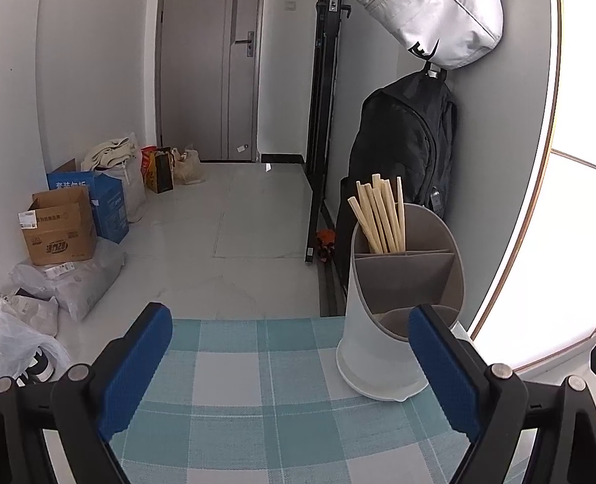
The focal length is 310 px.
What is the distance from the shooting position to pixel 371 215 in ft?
0.919

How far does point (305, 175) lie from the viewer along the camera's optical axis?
2251 millimetres

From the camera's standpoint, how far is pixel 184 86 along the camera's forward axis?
2.097 meters

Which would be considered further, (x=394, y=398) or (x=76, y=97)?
(x=76, y=97)

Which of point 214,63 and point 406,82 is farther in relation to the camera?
point 214,63

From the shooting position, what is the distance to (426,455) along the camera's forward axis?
0.223 m

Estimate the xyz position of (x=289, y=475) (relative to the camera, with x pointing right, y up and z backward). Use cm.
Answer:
(-0.5, -20.4, -21.0)

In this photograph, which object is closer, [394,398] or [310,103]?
[394,398]

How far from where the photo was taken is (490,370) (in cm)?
6.8

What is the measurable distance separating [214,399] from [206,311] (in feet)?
2.370

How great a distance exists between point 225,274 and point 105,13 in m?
1.633

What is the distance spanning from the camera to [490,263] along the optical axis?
0.420 metres

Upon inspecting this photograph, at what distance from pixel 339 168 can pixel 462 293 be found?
1171mm

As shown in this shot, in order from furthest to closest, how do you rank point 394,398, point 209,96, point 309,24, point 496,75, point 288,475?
point 209,96 → point 309,24 → point 496,75 → point 394,398 → point 288,475

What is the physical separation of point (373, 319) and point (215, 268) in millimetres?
1003

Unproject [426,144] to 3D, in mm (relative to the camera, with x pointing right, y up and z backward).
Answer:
(201, 150, -432)

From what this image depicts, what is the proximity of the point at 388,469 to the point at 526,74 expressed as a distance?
502 mm

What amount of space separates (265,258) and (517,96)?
1075 mm

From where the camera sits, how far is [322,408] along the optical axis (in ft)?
0.914

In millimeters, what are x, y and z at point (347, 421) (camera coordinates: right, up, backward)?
(50, -178, -265)

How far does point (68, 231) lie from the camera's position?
2.712ft

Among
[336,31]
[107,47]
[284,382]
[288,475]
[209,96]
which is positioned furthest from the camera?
[209,96]

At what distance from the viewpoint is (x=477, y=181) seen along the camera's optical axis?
0.443 m
